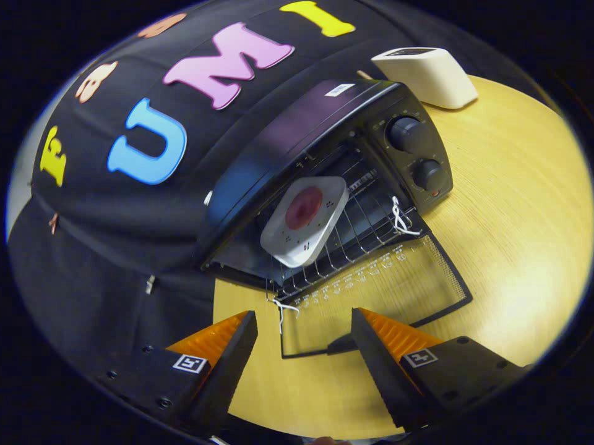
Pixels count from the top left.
Along the viewing direction, how far away is the white square plate at 289,241?
a) 142 mm
b) 620 mm
c) 297 mm
d) 1293 mm
c
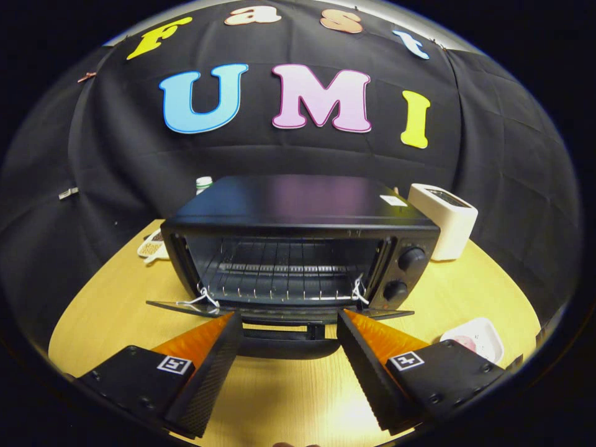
Along the viewing direction, how far away is the white boxy appliance at 447,220?
a) 389 mm
b) 194 mm
c) 49 mm
d) 97 mm
a
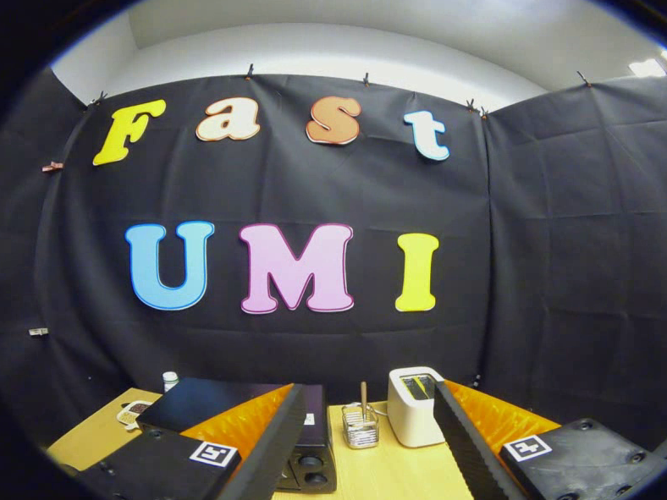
Along the viewing direction, how far away is the dark toaster oven at 219,403?
a) 2841 mm
b) 396 mm
c) 1473 mm
d) 764 mm
b
